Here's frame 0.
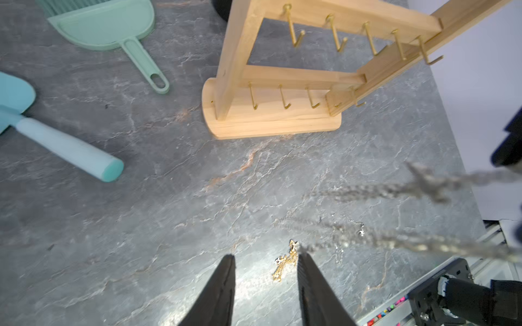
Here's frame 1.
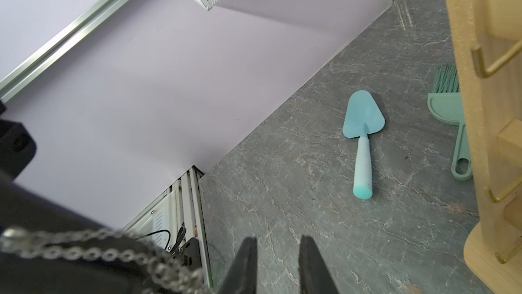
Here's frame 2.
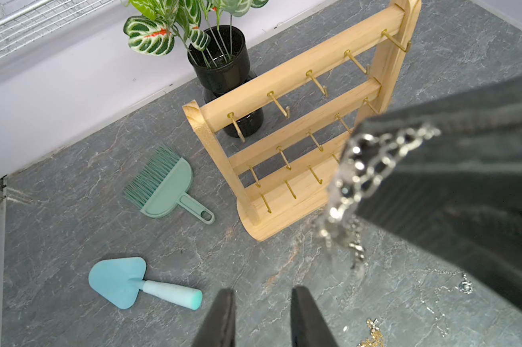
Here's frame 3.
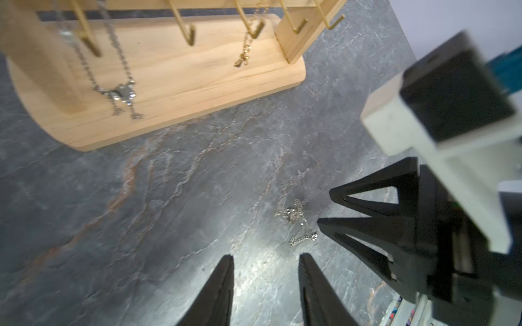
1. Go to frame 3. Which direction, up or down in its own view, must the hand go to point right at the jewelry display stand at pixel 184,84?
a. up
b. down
a. up
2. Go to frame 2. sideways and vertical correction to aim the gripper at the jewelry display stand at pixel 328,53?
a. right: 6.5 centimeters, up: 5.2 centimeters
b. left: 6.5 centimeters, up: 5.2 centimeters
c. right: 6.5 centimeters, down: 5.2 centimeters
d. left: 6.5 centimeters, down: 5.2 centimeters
a. right: 6.5 centimeters, up: 5.2 centimeters
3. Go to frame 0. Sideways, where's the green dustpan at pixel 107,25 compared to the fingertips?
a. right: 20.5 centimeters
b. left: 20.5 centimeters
b. left: 20.5 centimeters
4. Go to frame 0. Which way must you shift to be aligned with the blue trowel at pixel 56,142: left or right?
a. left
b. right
a. left
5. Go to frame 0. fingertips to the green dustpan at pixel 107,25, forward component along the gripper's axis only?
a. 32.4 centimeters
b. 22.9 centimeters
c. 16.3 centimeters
b. 22.9 centimeters
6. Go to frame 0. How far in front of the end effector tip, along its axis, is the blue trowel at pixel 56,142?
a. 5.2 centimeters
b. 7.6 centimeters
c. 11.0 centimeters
c. 11.0 centimeters
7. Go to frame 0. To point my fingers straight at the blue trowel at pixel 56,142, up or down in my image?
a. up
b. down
a. up
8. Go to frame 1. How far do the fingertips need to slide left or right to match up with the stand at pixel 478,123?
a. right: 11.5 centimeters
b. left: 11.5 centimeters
a. right: 11.5 centimeters
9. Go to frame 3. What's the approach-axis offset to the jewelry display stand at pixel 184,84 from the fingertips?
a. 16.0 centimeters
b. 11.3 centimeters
b. 11.3 centimeters
